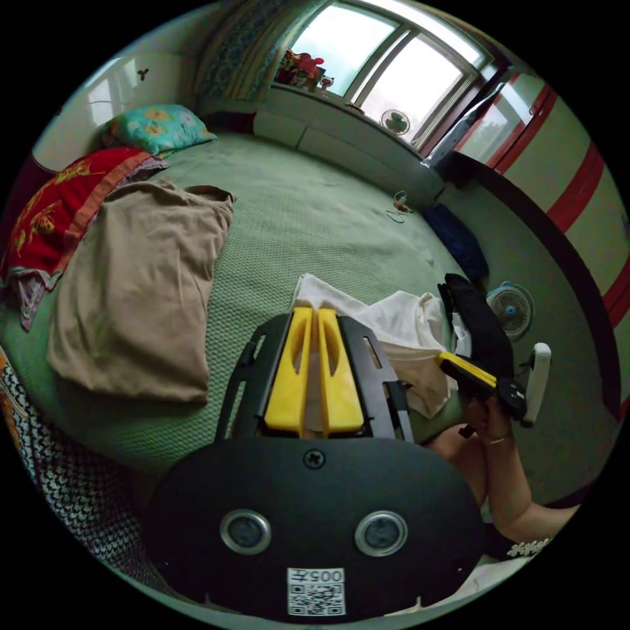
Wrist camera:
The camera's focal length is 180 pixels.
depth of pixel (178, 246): 0.205 meters
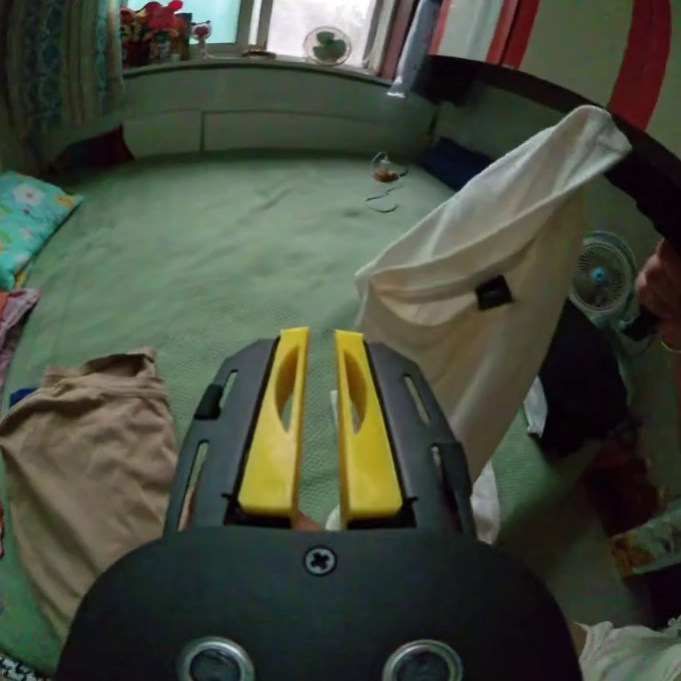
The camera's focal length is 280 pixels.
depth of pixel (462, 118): 1.237 meters
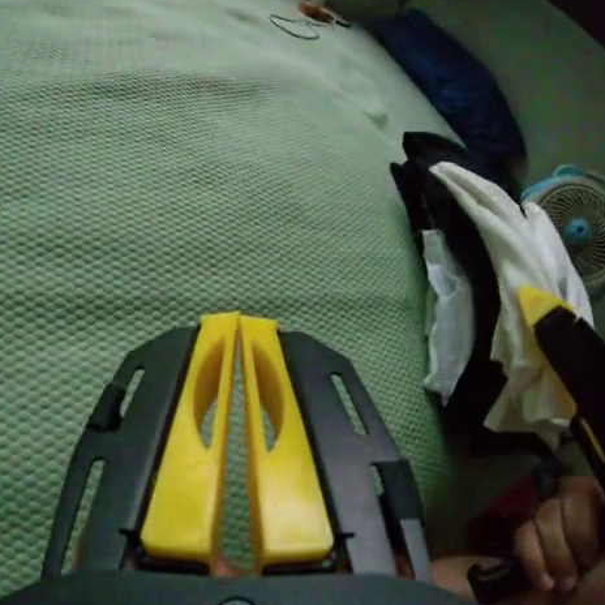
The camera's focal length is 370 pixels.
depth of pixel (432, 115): 1.017 meters
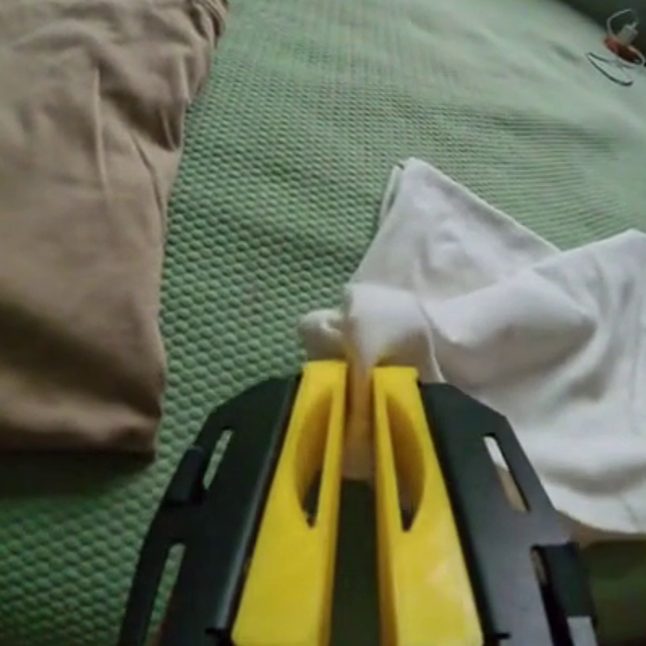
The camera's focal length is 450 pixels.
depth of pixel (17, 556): 0.164 meters
